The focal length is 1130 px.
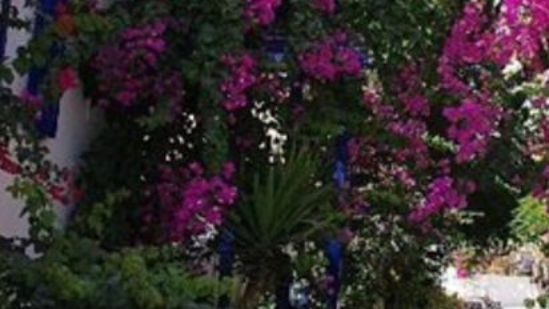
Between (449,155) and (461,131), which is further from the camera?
(449,155)

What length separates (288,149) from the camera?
6.79 metres

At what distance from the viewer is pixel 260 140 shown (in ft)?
22.4

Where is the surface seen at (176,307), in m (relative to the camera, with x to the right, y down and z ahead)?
(-0.32, 0.51, 3.84)

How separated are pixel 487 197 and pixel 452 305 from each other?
4181 mm

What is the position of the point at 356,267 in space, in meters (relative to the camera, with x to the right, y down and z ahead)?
(0.78, 1.07, 10.74)

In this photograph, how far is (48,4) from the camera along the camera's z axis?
19.5 feet

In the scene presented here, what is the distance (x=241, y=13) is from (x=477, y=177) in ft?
7.62

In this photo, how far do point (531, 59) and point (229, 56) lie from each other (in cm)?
155

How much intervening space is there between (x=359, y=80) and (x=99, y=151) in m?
1.54

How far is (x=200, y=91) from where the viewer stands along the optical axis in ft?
19.6

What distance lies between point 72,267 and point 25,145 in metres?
1.38

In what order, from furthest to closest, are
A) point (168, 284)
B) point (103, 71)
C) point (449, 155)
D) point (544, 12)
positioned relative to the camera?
point (449, 155) → point (103, 71) → point (544, 12) → point (168, 284)

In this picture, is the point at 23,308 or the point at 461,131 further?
the point at 461,131

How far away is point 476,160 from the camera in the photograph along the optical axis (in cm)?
692

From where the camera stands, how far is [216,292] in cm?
393

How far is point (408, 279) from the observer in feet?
41.8

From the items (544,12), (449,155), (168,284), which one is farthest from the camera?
(449,155)

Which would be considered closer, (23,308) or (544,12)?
(23,308)

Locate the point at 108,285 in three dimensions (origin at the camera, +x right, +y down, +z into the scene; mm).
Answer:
(-526, 417, 3694)

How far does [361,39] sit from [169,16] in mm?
1084

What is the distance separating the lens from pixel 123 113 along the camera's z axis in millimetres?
6700

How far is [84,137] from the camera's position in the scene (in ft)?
22.4
